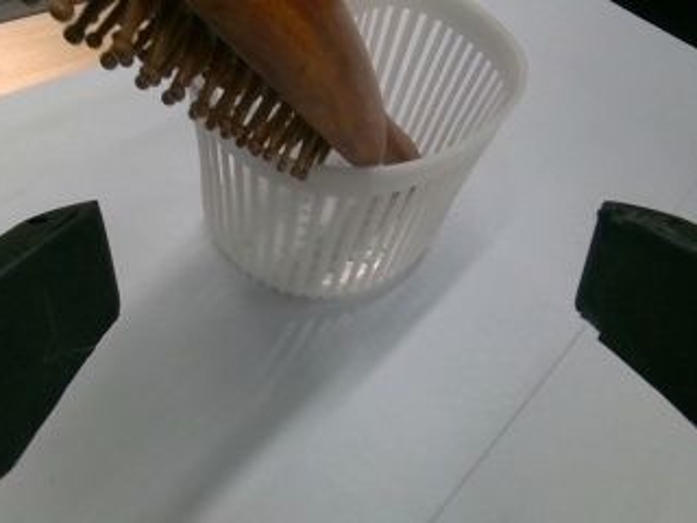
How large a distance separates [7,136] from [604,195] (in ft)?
1.149

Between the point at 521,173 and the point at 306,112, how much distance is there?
23.4 centimetres

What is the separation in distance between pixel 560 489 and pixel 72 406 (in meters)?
0.196

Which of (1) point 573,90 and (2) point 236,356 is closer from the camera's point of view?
(2) point 236,356

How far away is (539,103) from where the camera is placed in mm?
356

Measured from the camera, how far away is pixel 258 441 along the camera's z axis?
0.180 m

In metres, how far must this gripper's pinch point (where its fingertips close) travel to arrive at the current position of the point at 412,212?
0.078

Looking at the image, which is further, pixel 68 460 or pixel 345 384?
pixel 345 384

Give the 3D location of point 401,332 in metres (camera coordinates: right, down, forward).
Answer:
(0.024, 0.033, 0.221)

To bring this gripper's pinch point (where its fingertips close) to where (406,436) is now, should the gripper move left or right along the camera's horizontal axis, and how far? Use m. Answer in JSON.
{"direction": "right", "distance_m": 0.027}

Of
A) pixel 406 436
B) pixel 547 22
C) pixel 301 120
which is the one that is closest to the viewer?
pixel 301 120

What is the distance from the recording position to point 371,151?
0.133 m

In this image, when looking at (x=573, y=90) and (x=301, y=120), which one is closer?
(x=301, y=120)

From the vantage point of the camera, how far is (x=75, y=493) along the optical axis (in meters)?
0.156

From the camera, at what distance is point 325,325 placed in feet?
0.703

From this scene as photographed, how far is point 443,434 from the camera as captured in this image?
199 mm

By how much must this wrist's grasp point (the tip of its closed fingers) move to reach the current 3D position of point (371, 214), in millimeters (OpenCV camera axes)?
(11, -12, 56)

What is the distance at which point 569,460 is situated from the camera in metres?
0.205

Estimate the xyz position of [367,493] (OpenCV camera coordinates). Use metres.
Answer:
(0.007, 0.088, 0.179)

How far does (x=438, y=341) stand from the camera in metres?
0.223

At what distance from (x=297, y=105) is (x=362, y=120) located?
2.2 cm

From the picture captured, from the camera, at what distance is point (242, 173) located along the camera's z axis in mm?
164

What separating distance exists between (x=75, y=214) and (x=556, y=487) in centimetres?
20.4

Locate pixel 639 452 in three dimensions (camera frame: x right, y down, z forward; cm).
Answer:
(12.7, 8.4, 21.5)

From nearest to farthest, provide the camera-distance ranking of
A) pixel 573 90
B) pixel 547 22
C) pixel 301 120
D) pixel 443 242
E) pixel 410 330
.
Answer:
1. pixel 301 120
2. pixel 410 330
3. pixel 443 242
4. pixel 573 90
5. pixel 547 22

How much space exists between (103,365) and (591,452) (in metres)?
0.208

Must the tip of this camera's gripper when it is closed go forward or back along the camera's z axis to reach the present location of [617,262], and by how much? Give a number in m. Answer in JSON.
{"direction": "back", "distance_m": 0.024}
